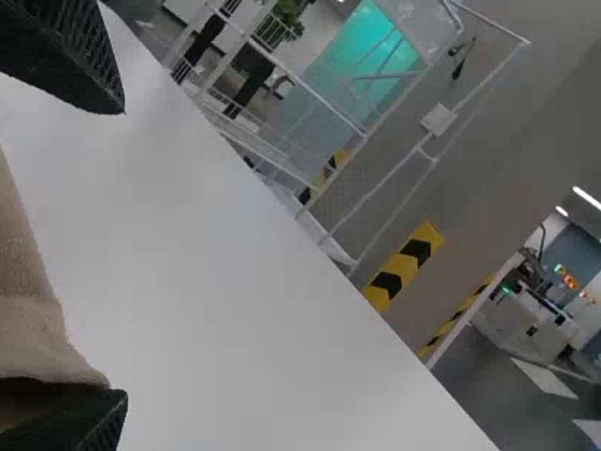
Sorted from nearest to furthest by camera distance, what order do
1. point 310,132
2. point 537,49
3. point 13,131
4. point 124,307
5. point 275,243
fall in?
point 124,307
point 13,131
point 275,243
point 537,49
point 310,132

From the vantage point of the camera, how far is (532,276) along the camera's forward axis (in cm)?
762.4

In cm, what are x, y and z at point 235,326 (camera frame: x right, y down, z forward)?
(-4.0, 6.3, 36.2)

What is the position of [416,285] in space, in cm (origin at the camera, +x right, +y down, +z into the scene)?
(51.6, 26.9, 253.8)

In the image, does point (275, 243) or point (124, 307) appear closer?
point (124, 307)

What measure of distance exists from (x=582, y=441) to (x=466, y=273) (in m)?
3.552

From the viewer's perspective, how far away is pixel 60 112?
478 mm

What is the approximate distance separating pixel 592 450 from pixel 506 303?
2.109 meters

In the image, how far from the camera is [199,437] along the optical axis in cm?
24.9

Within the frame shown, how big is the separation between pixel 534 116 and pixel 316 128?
3.180ft

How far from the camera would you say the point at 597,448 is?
5.392 metres

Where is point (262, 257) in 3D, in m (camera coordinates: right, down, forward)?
(-0.032, 0.028, 0.509)

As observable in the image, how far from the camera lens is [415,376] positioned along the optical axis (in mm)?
507

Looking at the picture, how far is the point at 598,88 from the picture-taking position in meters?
2.353

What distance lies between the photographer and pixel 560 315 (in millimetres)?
7593

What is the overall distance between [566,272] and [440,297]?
6005 mm

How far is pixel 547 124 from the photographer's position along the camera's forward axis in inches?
90.58

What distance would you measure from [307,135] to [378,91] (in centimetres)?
41.4

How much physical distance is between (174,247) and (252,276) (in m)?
0.072

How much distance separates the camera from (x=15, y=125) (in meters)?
0.401

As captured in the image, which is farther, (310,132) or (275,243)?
(310,132)

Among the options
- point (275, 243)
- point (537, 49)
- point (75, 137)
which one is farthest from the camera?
point (537, 49)

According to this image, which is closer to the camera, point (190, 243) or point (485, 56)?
point (190, 243)
